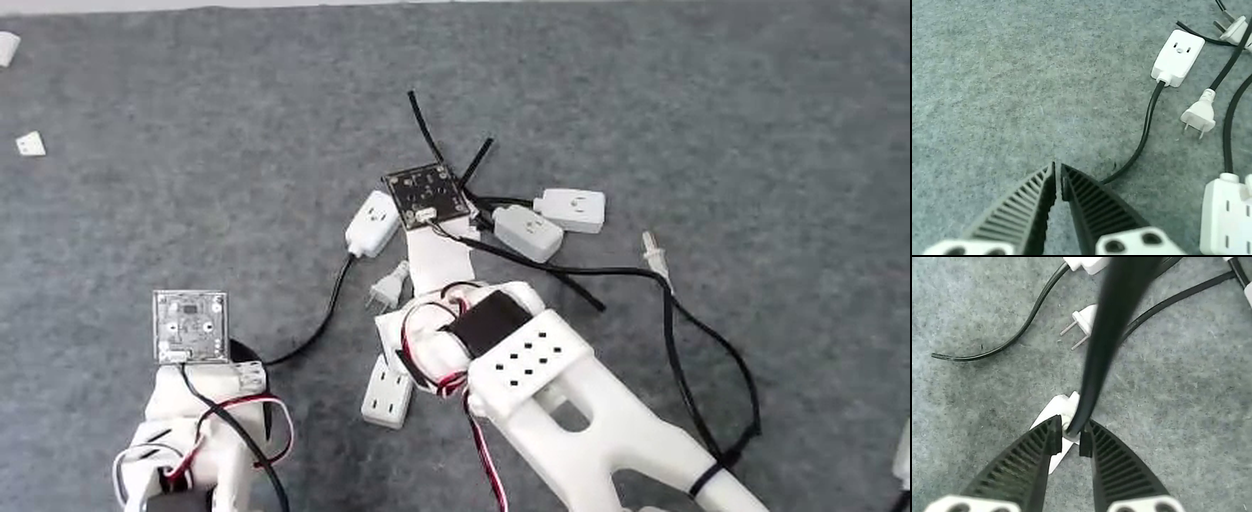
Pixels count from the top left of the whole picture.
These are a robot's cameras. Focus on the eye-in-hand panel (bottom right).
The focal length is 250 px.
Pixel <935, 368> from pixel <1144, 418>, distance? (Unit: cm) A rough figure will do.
16 centimeters.
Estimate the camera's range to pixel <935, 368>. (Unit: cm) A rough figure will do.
20 centimeters.
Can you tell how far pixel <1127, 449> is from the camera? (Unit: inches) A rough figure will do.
4 inches.
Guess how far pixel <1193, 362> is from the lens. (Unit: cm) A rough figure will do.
17 centimeters.
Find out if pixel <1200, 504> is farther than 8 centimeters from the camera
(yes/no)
Yes.
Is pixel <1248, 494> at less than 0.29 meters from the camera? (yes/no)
Yes.
